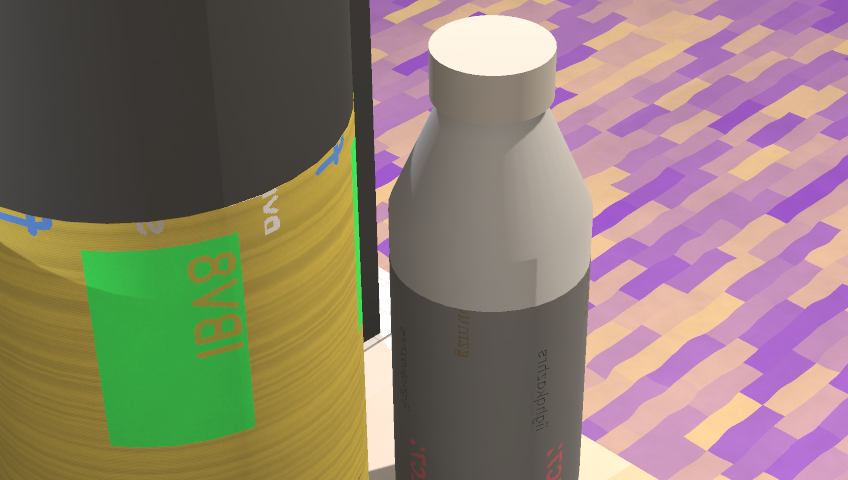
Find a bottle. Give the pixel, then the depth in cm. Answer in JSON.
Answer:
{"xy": [489, 267], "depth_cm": 40.4}

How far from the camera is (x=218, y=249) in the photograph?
13.02 inches

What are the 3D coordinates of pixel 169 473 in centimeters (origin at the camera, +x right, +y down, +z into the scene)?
(-5.3, 4.9, 35.8)

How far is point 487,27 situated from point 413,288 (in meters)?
0.066

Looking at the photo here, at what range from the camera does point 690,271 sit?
1.617 meters

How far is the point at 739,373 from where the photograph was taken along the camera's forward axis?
1.491 meters

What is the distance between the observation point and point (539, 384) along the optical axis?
0.428 m

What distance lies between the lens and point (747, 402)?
1458 millimetres

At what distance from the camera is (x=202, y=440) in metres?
0.355

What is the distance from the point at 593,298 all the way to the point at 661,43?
0.512 meters

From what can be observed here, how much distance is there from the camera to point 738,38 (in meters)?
2.000

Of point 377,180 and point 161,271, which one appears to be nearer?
point 161,271

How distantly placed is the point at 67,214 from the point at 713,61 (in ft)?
5.553

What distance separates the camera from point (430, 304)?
416 millimetres

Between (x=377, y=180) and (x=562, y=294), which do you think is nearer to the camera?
(x=562, y=294)

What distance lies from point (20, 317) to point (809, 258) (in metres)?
1.366

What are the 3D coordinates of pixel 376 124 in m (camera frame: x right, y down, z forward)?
(-0.051, -0.125, 1.847)

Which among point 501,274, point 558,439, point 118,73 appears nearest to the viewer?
point 118,73
